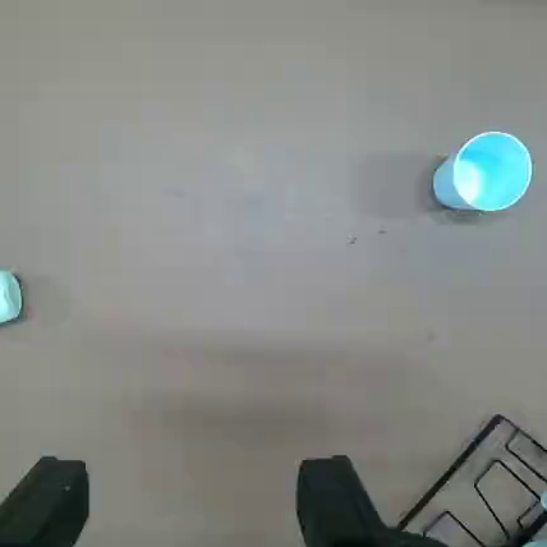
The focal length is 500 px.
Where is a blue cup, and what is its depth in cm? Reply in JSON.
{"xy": [486, 178], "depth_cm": 54.3}
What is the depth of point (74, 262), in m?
0.59
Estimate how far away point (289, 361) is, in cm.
59.5
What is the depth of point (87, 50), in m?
0.56
